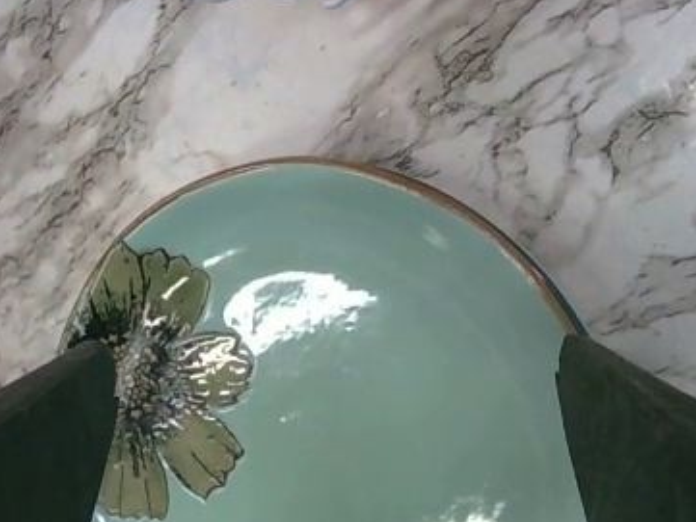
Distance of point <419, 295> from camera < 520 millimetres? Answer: Yes.
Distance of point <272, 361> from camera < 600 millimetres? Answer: Yes.
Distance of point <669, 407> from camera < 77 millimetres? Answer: No.
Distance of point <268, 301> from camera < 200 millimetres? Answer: No.
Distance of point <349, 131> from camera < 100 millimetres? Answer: No.
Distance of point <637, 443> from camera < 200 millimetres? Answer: Yes.
